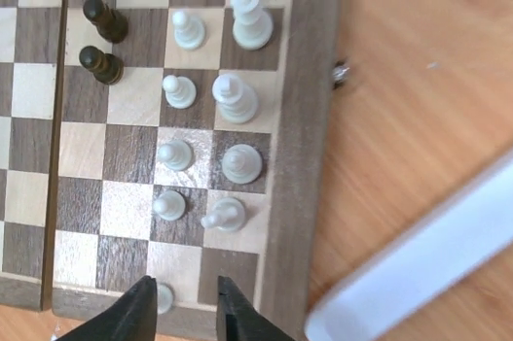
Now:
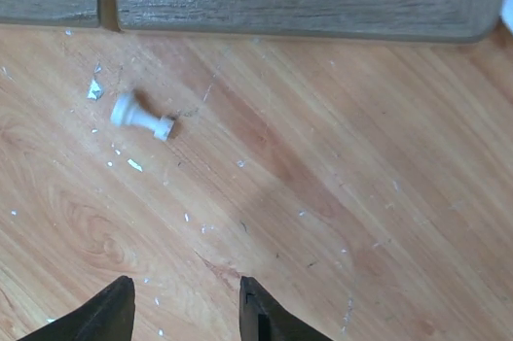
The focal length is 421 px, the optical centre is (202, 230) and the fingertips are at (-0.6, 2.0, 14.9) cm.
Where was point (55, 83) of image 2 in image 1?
[28, 333]
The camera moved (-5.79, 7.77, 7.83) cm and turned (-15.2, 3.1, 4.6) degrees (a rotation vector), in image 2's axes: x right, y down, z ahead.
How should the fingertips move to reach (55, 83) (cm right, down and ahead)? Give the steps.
Same point in image 1: (28, 333)
Lens distortion: small
Without the rotation = (28, 333) rotated by (15.2, -3.1, -4.6) degrees = (11, 235)
Parallax in y = 235 - 83 = 152 px
Pixels from centre = 235 - 230 = 5 px
Depth = (focal length × move down - pixels from centre × move ahead) / parallax = (421 × 7.77 - 5 × 7.83) / 152 = (3271.17 - 39.15) / 152 = 3232.02 / 152 = 21.3 cm
Right of the camera = (x - centre x) × depth / focal length = (55 - 202) × 21.3 / 421 = -7.4 cm
Down from the camera = (y - centre y) × depth / focal length = (83 - 230) × 21.3 / 421 = -7.4 cm
Offset = (right, down, depth) - fingertips = (-7.4, -7.4, 21.3) - (-0.6, 2.0, 14.9) = (-6.8, -9.4, 6.4) cm
Between the fingers? no
